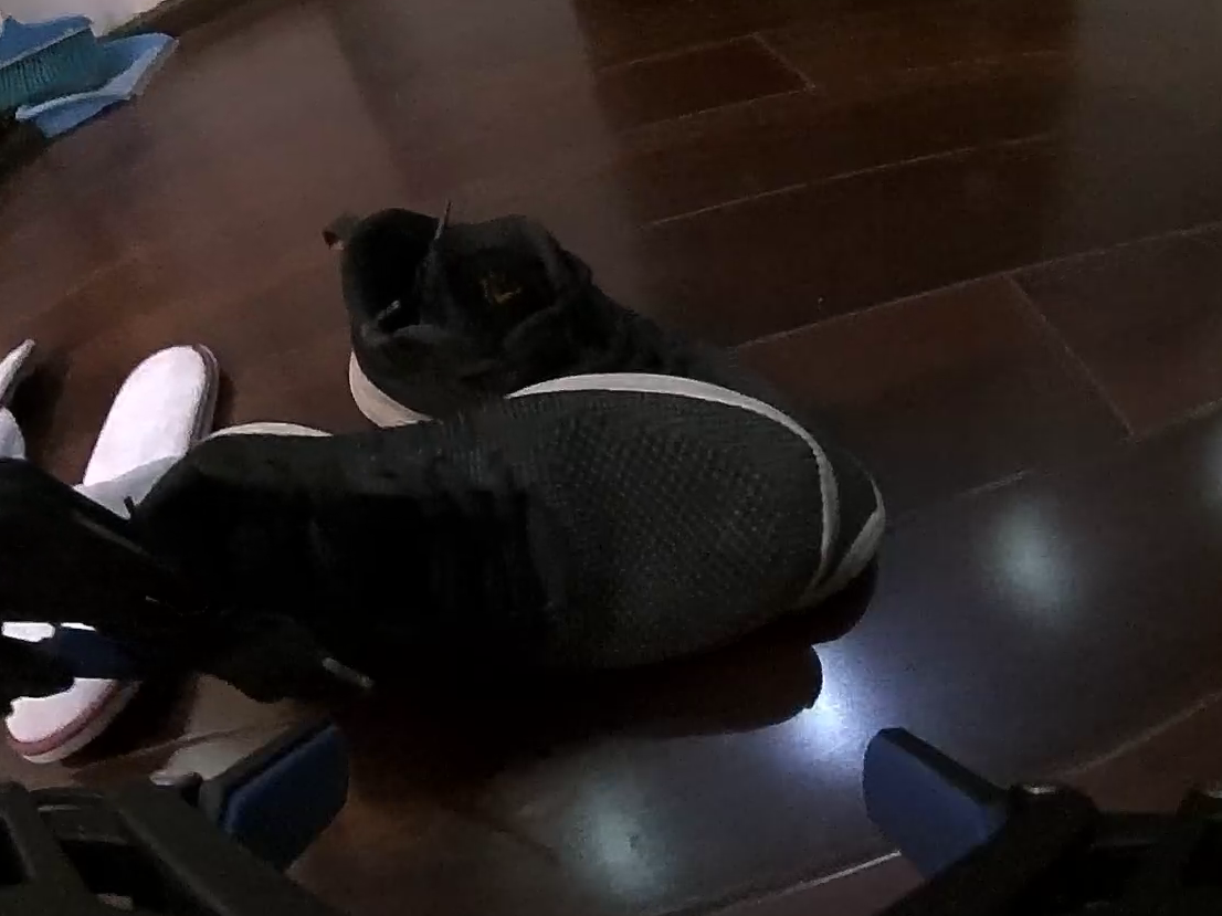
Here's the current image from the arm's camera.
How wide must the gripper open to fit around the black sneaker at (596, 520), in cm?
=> approximately 8.7 cm
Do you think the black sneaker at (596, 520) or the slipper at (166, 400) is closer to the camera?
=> the black sneaker
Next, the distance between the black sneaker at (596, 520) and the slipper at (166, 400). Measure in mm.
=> approximately 318 mm
